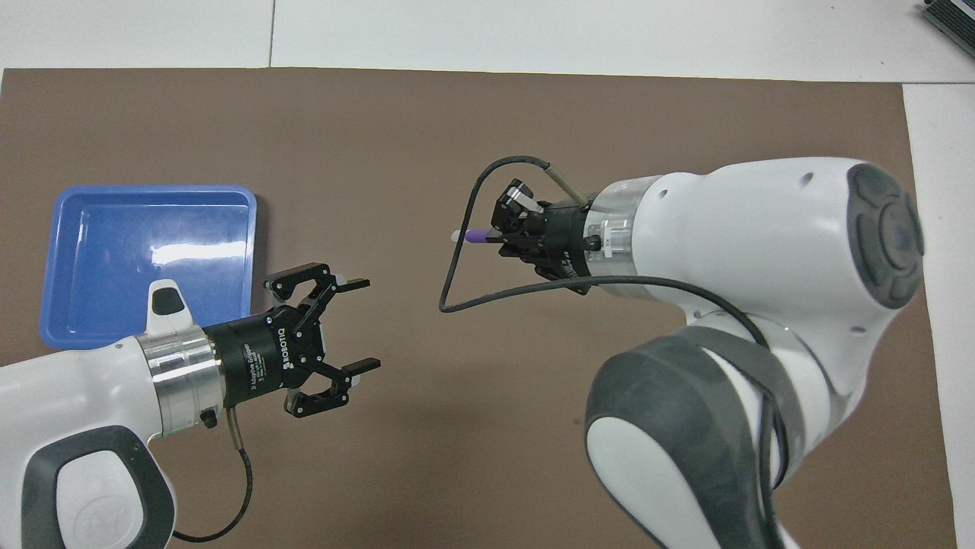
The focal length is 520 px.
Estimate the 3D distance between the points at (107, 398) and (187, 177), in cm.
61.3
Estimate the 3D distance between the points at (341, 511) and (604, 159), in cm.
73.0
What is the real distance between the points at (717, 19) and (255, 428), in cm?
107.3
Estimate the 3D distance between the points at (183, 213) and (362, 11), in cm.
47.6
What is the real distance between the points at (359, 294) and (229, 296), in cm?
21.1
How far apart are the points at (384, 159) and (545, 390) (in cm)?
48.2
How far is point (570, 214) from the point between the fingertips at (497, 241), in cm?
16.1
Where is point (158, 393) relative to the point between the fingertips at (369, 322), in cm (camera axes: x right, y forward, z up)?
-12.6, -17.7, -3.9
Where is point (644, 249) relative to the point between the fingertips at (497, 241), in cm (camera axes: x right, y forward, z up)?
8.9, -22.5, -2.0
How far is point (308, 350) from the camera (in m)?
0.524
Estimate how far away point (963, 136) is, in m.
0.929
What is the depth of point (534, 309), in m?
0.881
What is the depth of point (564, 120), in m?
0.928
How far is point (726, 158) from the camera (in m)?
0.925
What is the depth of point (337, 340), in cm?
85.9
